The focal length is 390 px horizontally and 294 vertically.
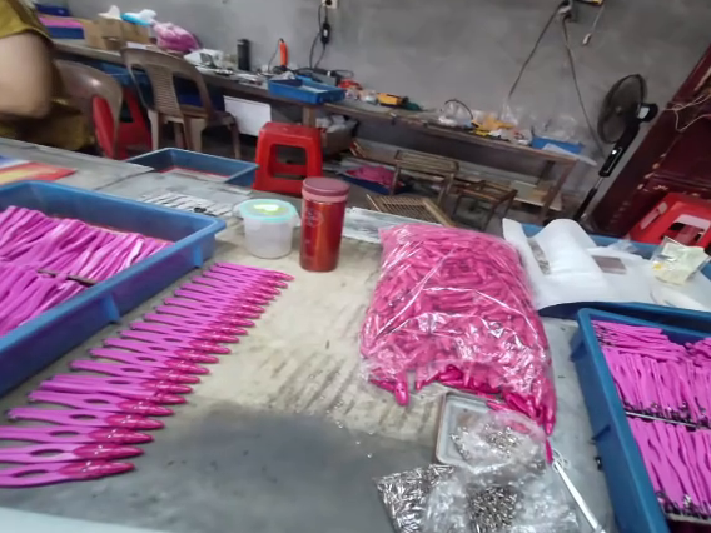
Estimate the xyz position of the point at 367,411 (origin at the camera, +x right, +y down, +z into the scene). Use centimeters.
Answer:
(1.5, 20.3, 41.5)

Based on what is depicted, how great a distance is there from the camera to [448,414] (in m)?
0.41

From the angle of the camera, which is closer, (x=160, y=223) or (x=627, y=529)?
(x=627, y=529)

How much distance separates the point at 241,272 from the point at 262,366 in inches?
8.35

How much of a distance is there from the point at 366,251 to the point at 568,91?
2.32 metres

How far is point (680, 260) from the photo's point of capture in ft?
2.28

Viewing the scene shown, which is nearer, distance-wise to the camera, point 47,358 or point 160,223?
point 47,358

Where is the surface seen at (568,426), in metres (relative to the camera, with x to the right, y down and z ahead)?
(0.244, 0.245, 0.407)

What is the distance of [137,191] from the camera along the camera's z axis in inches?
33.51

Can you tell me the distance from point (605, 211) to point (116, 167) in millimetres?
2773

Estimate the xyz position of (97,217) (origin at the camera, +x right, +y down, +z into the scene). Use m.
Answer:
(-0.387, -0.100, 0.694)

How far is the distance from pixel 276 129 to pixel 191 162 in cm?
80.1

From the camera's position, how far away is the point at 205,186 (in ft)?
3.02

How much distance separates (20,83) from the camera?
3.197ft

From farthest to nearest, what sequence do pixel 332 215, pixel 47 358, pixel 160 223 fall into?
1. pixel 160 223
2. pixel 332 215
3. pixel 47 358

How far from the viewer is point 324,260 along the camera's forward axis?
0.64 meters

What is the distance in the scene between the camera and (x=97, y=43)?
253.3 centimetres

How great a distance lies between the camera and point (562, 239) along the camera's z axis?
0.68m

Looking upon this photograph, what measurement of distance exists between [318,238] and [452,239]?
202 mm

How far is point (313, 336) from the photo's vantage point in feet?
1.71

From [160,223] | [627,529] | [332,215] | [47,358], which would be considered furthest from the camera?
[160,223]

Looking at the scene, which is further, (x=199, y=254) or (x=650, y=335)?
(x=199, y=254)

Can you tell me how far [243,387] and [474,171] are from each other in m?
2.96
